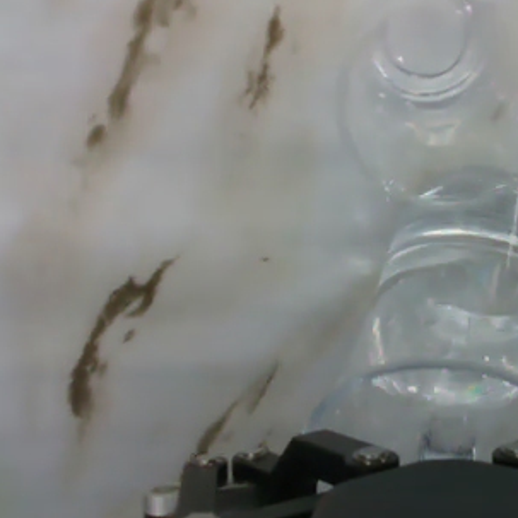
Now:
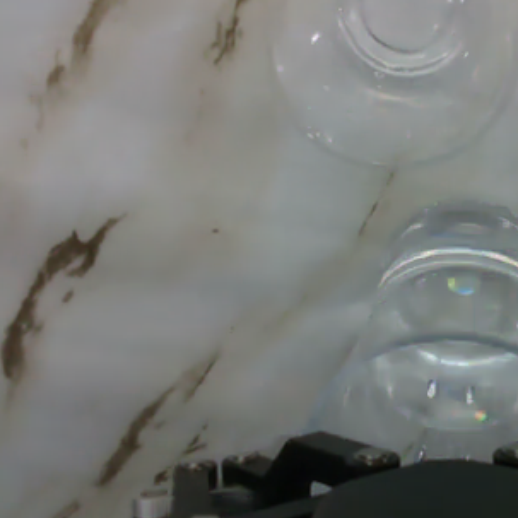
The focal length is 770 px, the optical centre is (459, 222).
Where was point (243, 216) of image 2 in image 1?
[288, 242]
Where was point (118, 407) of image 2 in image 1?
[185, 428]
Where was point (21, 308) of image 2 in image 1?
[83, 353]
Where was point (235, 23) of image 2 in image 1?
[265, 68]
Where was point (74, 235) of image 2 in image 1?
[130, 280]
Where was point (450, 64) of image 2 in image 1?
[469, 82]
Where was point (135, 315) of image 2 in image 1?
[194, 344]
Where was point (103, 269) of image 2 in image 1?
[162, 307]
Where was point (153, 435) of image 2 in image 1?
[222, 445]
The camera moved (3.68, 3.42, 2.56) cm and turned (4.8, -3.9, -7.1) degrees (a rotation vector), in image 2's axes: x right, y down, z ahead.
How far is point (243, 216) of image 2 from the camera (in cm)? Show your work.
In image 1: (288, 242)
Lens distortion: small
With the camera's turn undone = (288, 242) rotated by (-4.8, 3.9, 7.1) degrees = (336, 288)
Disparity in x = 336 − 243 = 93 px
Pixels from centre = 336 − 459 = -123 px
Depth = (focal length × move right − pixels from centre × move ahead) ÷ disparity = (770 × 3.68 − (-123) × 2.56) ÷ 93 = (2833.6 − (-314.88)) ÷ 93 = 3148.48 ÷ 93 = 33.9 cm
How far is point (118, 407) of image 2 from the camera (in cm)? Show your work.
In image 1: (185, 428)
Lens distortion: small
With the camera's turn undone = (185, 428) rotated by (-4.8, 3.9, 7.1) degrees = (210, 460)
Disparity in x = 210 − 118 = 92 px
Pixels from centre = 210 − 459 = -249 px
Depth = (focal length × move right − pixels from centre × move ahead) ÷ disparity = (770 × 3.68 − (-249) × 2.56) ÷ 92 = (2833.6 − (-637.44)) ÷ 92 = 3471.04 ÷ 92 = 37.7 cm
